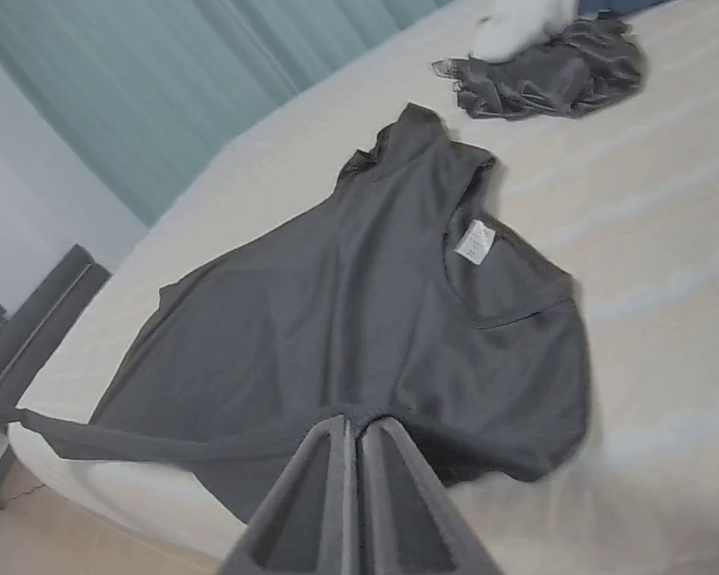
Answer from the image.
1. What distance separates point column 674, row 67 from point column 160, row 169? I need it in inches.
Straight line: 100.2 in.
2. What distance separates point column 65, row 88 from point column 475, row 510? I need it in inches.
Straight line: 109.7 in.
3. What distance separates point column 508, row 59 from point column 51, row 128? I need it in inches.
Straight line: 113.2 in.
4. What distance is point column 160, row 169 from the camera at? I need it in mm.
Maybe 2220 mm.
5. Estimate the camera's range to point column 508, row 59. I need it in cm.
Close to 41.3 cm.
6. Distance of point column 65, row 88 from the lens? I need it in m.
1.825 m from the camera.
